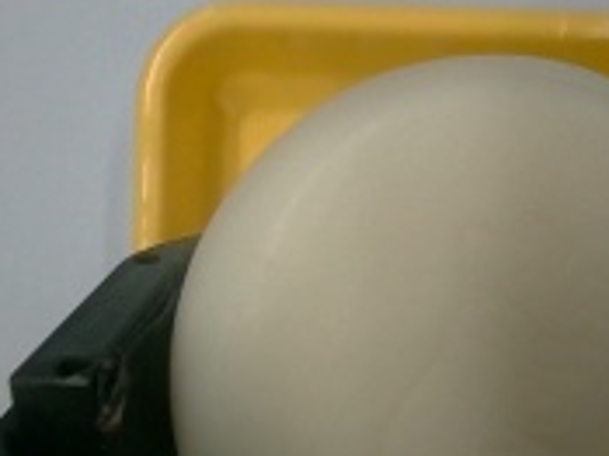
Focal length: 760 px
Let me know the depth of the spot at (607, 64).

0.159 meters

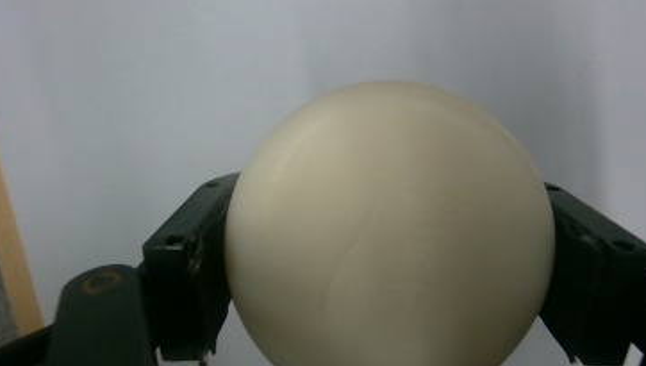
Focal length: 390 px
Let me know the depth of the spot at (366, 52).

0.174 meters

